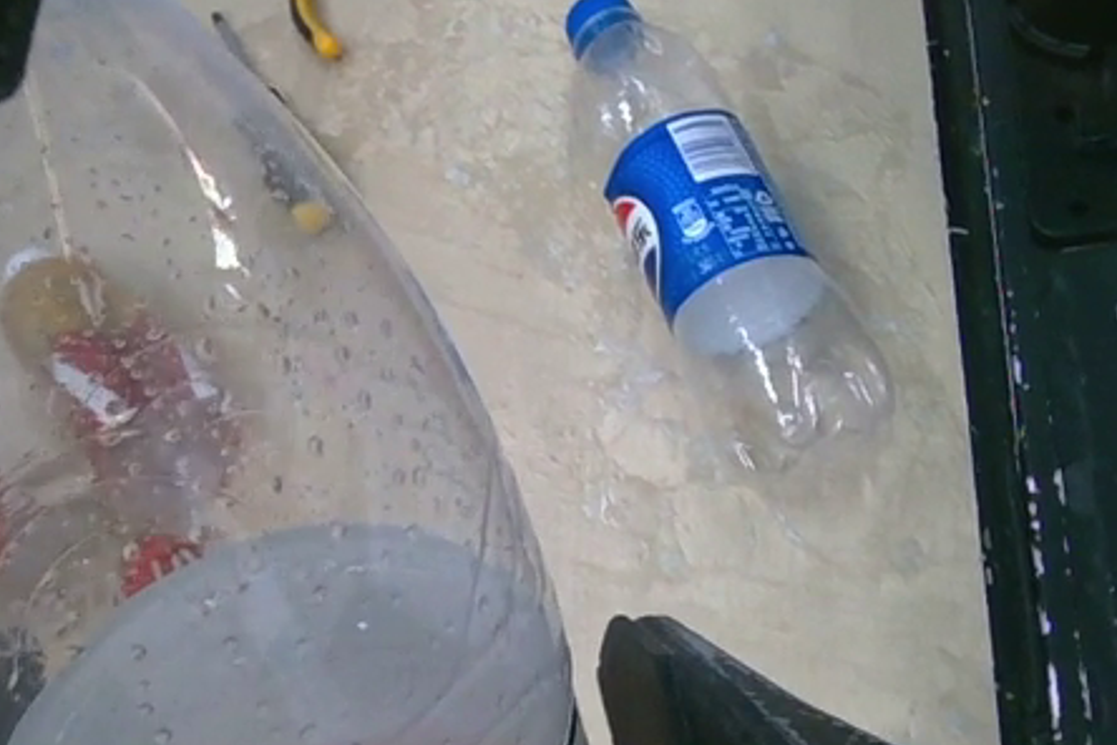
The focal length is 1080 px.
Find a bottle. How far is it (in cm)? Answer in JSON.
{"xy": [755, 310], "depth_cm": 36.6}
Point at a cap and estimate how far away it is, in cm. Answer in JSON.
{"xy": [600, 8], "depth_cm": 45.4}
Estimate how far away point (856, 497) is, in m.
0.383
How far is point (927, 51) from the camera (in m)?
0.434
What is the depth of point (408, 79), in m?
0.555
